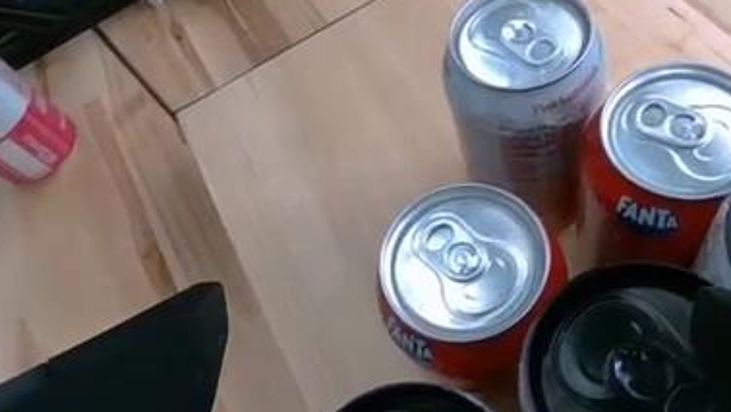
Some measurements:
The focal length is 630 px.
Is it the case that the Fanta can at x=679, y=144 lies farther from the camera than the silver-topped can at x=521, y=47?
No.
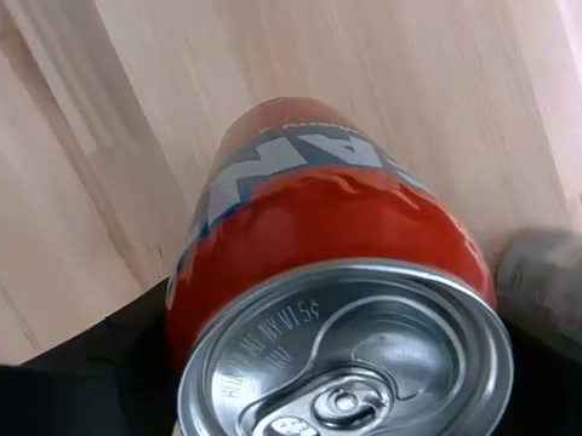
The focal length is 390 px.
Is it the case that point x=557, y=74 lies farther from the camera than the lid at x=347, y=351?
Yes.
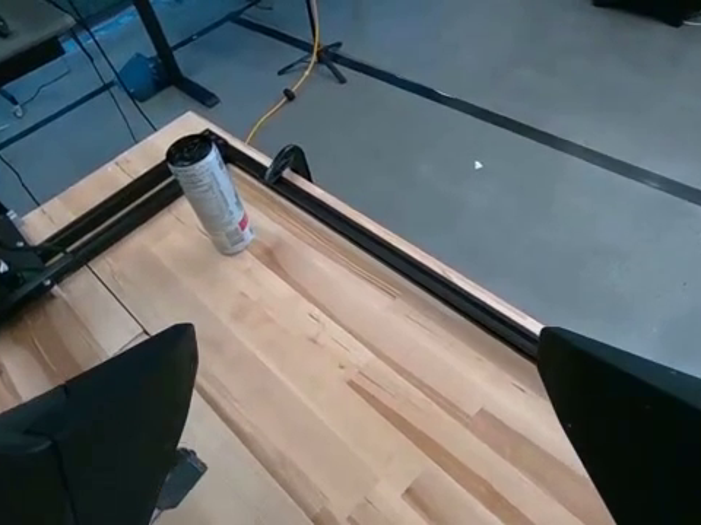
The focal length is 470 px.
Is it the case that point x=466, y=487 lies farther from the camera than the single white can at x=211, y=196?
No.
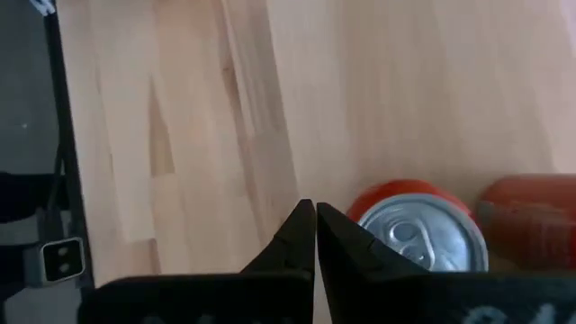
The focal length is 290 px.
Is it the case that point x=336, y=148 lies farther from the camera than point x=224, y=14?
No.
